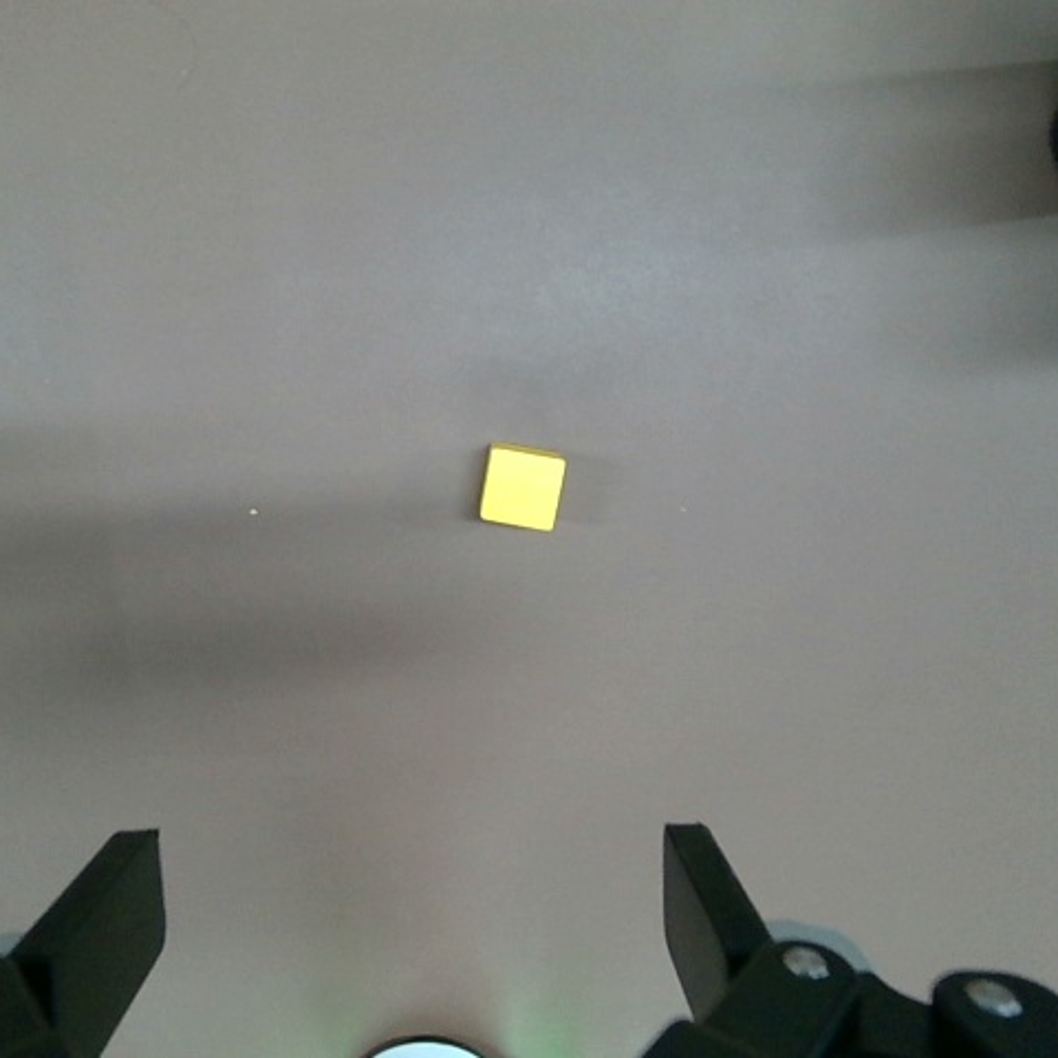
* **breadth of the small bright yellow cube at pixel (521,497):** 5.0 cm
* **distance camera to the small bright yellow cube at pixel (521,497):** 57.0 cm
